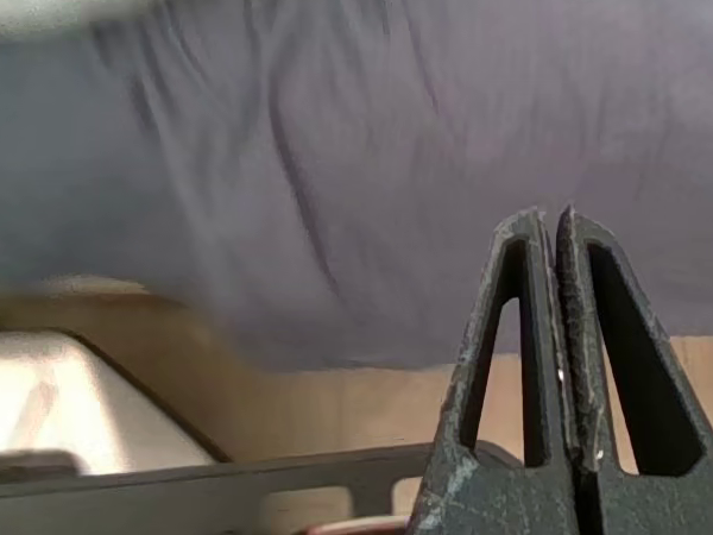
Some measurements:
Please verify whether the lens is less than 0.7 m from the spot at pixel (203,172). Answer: yep
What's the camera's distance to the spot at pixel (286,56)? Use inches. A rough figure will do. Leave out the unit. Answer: 15
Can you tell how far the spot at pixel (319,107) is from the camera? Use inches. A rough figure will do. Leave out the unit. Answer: 15
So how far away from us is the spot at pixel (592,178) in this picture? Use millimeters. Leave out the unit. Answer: 401
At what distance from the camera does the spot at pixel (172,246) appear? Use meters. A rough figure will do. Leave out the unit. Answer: 0.46
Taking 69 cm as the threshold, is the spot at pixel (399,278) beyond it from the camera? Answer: nope
